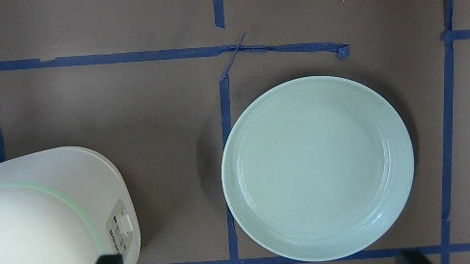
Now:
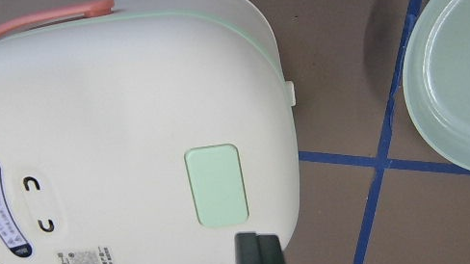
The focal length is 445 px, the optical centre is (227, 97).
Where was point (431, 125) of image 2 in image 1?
[259, 227]
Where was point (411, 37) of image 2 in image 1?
[223, 163]
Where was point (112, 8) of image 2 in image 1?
out of view
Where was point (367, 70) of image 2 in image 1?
[205, 190]
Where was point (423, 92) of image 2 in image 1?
[246, 202]
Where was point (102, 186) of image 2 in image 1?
out of view
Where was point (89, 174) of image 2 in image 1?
out of view
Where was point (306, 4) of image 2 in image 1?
[148, 147]
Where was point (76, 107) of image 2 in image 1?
out of view
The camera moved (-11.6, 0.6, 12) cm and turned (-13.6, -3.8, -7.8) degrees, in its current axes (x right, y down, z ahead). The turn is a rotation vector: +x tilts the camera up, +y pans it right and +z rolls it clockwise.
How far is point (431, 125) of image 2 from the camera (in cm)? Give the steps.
In image 1: (259, 227)
Lens distortion: small
With the camera's turn undone = (259, 227) rotated by (13.6, 3.8, 7.8) degrees = (277, 124)
Parallax in x = 277 - 431 = -154 px
Pixels from centre = 277 - 227 = 50 px
Depth = (focal length * move right - pixels from centre * move ahead) / parallax = (445 * (-11.6) - 50 * 12) / (-154) = (-5162 - 600) / (-154) = -5762 / (-154) = 37.4 cm
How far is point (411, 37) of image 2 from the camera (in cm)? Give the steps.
In image 1: (223, 163)
Lens distortion: small
With the camera's turn undone = (223, 163) rotated by (13.6, 3.8, 7.8) degrees = (251, 58)
Parallax in x = 251 - 411 = -160 px
Pixels from centre = 251 - 227 = 24 px
Depth = (focal length * move right - pixels from centre * move ahead) / parallax = (445 * (-11.6) - 24 * 12) / (-160) = (-5162 - 288) / (-160) = -5450 / (-160) = 34.1 cm
